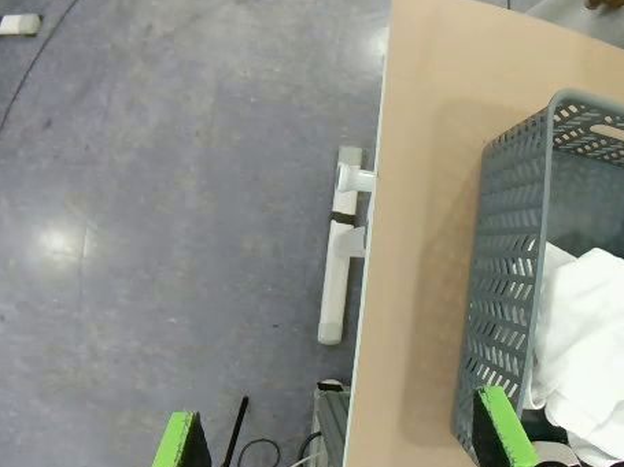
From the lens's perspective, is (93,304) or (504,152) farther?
(93,304)

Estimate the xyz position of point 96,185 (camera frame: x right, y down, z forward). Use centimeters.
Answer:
(-58.1, -13.4, 125.1)

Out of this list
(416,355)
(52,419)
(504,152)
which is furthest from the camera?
(52,419)

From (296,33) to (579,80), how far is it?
1.004 metres

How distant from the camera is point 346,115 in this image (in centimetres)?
130.6

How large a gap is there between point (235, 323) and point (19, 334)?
0.639 metres

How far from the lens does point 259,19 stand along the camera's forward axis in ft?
4.248

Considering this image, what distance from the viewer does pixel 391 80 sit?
0.418 metres

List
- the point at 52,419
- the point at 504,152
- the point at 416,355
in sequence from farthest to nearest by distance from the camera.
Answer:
the point at 52,419, the point at 416,355, the point at 504,152

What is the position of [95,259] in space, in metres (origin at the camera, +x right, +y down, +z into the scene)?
(-0.584, 0.064, 1.248)

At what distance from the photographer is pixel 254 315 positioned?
127.8cm

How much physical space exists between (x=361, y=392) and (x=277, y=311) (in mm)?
883

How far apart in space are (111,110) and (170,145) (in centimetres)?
20.5

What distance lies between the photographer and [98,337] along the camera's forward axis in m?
1.244

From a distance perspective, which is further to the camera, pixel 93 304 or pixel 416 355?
pixel 93 304

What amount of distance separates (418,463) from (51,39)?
144.0cm

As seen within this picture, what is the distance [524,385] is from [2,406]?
1.470 meters

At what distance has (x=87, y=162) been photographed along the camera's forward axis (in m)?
1.250

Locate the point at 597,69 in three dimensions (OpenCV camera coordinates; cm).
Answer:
(29.2, -17.6, 43.7)

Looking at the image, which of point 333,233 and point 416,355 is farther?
point 333,233

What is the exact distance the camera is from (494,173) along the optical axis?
392mm

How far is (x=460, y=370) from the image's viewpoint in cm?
41.3

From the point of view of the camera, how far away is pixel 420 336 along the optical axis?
41.6 cm
